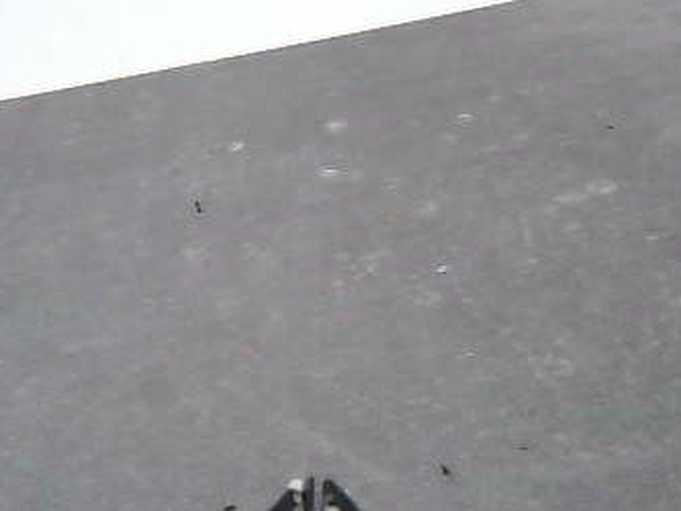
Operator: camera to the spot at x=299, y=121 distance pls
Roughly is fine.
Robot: 62cm
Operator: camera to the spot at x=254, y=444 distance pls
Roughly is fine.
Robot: 33cm
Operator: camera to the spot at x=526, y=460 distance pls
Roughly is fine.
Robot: 31cm
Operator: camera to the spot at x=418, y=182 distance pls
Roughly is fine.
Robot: 51cm
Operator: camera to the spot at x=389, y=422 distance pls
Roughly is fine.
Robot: 34cm
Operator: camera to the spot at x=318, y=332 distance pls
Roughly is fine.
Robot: 39cm
